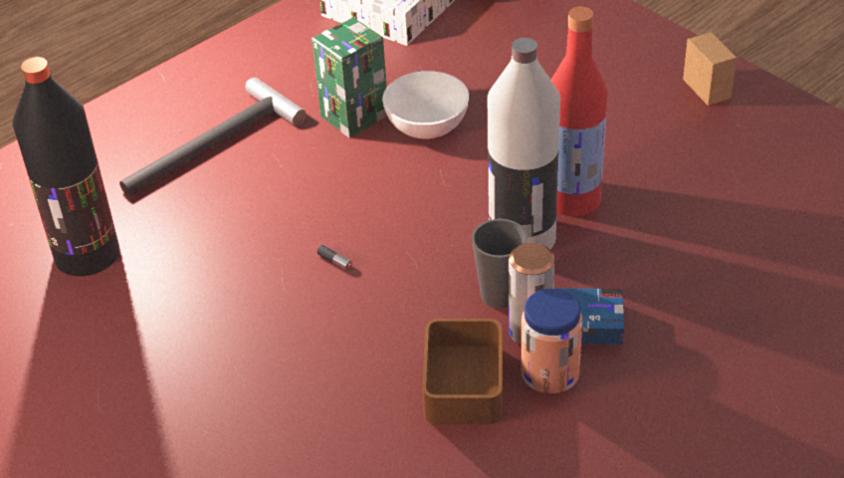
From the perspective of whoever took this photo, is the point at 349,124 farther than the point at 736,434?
Yes

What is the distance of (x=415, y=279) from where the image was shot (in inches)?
73.23

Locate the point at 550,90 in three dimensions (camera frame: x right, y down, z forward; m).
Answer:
(0.154, -0.178, 1.726)

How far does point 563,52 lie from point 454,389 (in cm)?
69.2

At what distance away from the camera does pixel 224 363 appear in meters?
1.768

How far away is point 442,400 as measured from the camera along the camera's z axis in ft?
5.434

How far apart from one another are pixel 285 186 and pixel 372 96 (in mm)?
187

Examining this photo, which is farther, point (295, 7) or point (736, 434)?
point (295, 7)

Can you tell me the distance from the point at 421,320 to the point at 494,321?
113 millimetres

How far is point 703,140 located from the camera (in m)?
2.036

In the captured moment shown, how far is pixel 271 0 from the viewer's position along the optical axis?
147.07 inches

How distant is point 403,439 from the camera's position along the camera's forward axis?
5.485ft

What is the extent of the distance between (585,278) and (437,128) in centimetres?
32.4

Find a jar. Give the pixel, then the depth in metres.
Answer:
(551, 341), 1.642 metres

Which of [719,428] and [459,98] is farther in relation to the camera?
[459,98]

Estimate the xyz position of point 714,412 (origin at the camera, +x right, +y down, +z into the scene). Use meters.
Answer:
(0.341, 0.203, 1.682)

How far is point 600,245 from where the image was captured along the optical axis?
1891mm

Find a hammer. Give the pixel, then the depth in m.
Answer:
(217,134), 2.055 m

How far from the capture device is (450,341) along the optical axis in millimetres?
1764
